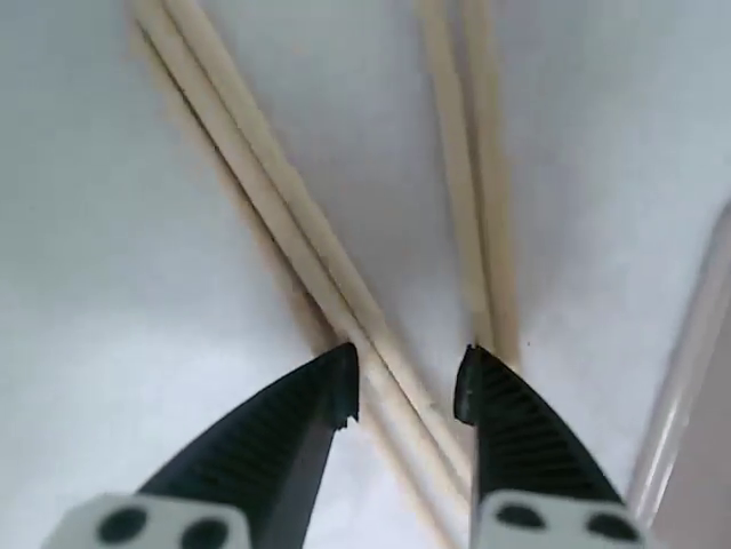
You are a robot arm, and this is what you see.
Looking at this photo, what's the depth of the spot at (562, 50)? Roughly is fine. Say it as you would aloud.
Eleven centimetres.
Looking at this photo, what's the depth of the spot at (450, 448)? Roughly is fine. Say it as you would aloud.
Fifteen centimetres.
Looking at this photo, what's the depth of the spot at (367, 389)? Roughly is fine. Say it as you would aloud.
Fourteen centimetres.
Looking at this photo, what's the depth of the spot at (607, 499)? Roughly is fine. Say it as you would aloud.
Eight centimetres.
Looking at this photo, what's the depth of the spot at (217, 291)? Roughly is fine. Say it as you would aloud.
Twelve centimetres.
Looking at this photo, what's the depth of the spot at (428, 387)? Roughly is fine. Say it as you would aloud.
Fourteen centimetres.
What depth does the camera see the spot at (552, 120) at? Roughly is fine. Say it as you would aloud.
Twelve centimetres.
Between the spot at (450, 448) and the spot at (428, 387), what's the distance? Roughly is fine. Say it as you would aloud.
Two centimetres.
